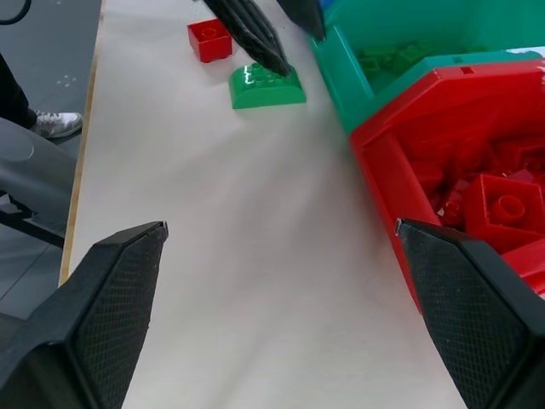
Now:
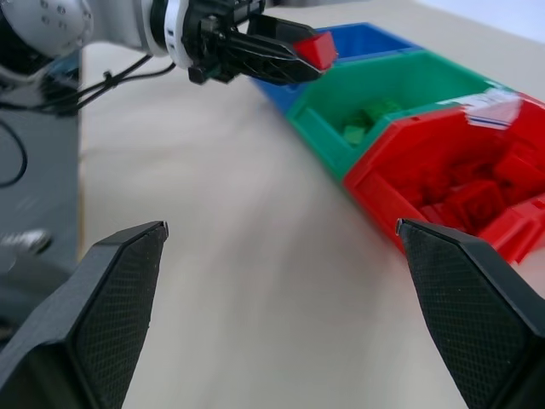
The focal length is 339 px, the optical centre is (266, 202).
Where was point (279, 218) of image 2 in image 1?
[266, 166]
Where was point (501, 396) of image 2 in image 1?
on the gripper
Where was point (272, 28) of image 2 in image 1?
out of view
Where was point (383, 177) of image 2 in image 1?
[401, 142]
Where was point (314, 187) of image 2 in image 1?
[319, 135]
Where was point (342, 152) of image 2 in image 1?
[359, 98]
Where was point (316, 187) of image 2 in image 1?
[321, 134]
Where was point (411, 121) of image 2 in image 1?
[459, 72]
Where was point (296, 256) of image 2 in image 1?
[271, 218]
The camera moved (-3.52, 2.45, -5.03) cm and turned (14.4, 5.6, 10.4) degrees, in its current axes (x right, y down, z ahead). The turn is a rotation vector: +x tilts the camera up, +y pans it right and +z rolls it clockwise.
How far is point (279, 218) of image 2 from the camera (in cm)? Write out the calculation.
Match in image 1: (266, 166)
Lens distortion: small
With the camera's turn undone = (266, 166) rotated by (-14.4, -5.6, -10.4) degrees = (234, 255)
Disparity in x = 234 - 279 = -45 px
Pixels from centre = 234 - 266 = -32 px
Depth = (focal length · move right - pixels from centre · move ahead) / disparity = (339 · (-3.52) - (-32) · (-5.03)) / (-45) = (-1193.28 - 160.96) / (-45) = -1354.24 / (-45) = 30.1 cm
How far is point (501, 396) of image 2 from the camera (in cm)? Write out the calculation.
Match in image 1: it moves with the camera, so can't triangulate
Depth by eye ≈ 6.0 cm
